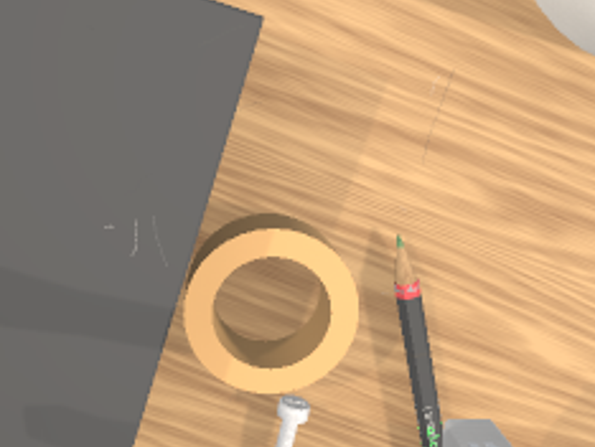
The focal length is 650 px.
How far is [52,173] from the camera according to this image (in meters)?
0.139

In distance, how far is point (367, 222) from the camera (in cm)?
19.1

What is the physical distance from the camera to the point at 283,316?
0.194 m

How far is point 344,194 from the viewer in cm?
18.8

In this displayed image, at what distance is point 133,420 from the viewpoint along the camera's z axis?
154 mm

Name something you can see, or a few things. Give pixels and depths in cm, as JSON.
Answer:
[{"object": "bolt", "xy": [286, 438], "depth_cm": 19.6}]

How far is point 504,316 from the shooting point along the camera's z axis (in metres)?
0.203
